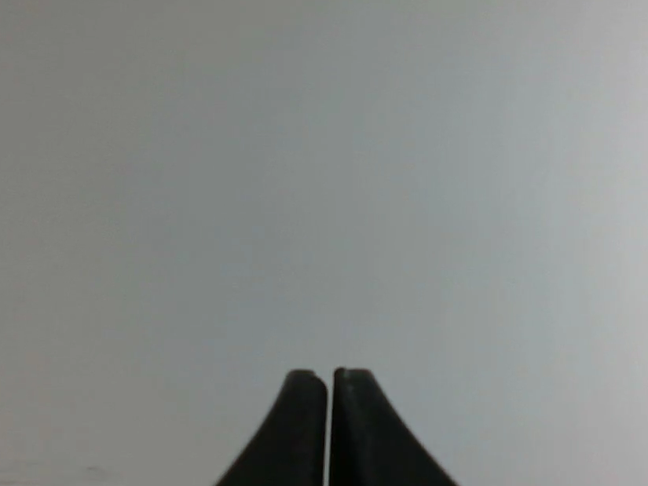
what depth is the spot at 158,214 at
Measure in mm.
380 mm
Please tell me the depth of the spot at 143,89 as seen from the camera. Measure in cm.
38.0 cm
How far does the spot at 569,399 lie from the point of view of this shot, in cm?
39.5 cm
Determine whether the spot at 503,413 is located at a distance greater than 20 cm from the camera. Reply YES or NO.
YES
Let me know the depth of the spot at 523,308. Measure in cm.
39.4 cm
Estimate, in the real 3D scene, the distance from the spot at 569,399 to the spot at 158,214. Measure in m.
0.247 m
